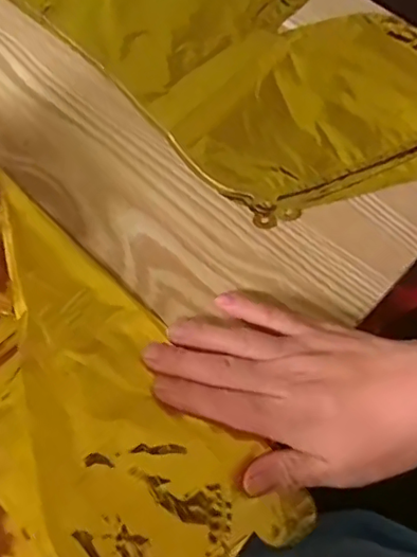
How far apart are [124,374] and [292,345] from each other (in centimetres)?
10.1

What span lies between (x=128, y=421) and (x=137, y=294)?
8.4 centimetres

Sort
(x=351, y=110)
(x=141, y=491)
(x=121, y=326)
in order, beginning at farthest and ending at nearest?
(x=351, y=110) > (x=121, y=326) > (x=141, y=491)

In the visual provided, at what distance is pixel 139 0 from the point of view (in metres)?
0.481

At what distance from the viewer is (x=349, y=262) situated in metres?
0.420

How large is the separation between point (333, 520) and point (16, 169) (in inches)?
14.45

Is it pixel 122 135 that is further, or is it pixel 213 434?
pixel 122 135

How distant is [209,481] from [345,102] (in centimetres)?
29.4

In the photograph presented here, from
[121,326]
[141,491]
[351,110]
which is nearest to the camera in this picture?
[141,491]

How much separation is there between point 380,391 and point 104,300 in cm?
17.0

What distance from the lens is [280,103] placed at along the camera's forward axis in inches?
18.11

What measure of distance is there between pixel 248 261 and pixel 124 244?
0.084m

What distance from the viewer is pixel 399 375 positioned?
1.086 ft

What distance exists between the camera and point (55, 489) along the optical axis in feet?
1.050

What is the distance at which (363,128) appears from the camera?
1.521 feet

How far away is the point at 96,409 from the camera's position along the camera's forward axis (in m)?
0.349

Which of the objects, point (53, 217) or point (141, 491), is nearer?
point (141, 491)

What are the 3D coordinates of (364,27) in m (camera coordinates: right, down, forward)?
(0.117, -0.195, 0.495)

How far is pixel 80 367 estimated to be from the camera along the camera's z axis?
1.175ft

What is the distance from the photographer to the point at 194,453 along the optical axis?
0.353m

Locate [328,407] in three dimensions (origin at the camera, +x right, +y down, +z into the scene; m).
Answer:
(0.062, 0.069, 0.335)

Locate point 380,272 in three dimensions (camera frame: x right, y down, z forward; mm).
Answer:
(110, -3, 418)
